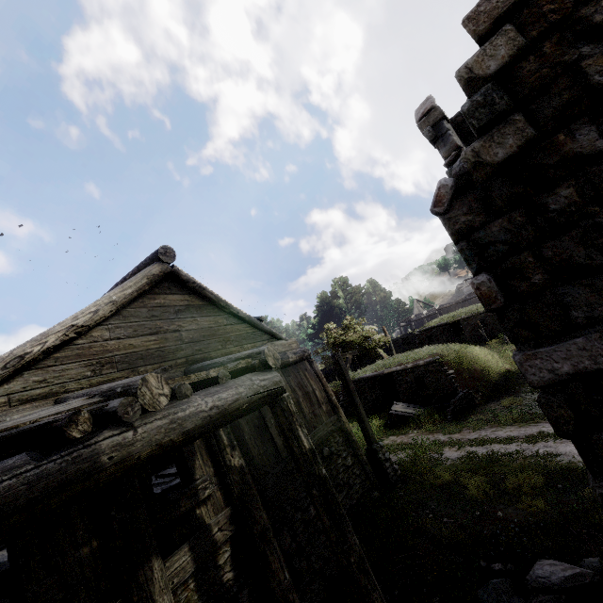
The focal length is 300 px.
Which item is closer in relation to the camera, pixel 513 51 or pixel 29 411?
pixel 513 51

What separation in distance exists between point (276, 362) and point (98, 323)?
3348 millimetres

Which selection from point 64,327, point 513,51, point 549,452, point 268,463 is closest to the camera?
point 513,51

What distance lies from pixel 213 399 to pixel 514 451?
33.4 ft

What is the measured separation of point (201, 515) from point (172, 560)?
76cm

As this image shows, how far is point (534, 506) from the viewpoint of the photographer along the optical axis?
23.1ft

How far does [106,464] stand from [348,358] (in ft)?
33.8

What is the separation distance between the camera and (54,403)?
15.0ft

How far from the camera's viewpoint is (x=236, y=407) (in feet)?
14.2

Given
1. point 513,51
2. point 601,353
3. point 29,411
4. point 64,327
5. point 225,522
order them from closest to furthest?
point 601,353 < point 513,51 < point 29,411 < point 64,327 < point 225,522

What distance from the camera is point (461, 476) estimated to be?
9.26m

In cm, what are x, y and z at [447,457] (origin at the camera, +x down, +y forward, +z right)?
(549, 1062, 513)

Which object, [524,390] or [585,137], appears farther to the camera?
[524,390]

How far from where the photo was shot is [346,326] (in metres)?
33.1

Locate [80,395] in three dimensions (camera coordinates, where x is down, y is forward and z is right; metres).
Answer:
(1.30, 4.18, -3.06)

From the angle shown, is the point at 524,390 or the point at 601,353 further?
the point at 524,390

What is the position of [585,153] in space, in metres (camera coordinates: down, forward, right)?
(-1.29, 2.62, 2.47)

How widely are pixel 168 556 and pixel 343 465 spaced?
5.64 m

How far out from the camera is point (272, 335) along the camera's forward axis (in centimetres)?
961

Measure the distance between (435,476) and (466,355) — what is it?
1204cm

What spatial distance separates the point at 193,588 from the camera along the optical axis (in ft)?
15.6

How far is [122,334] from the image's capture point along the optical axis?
231 inches

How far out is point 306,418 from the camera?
8.87m
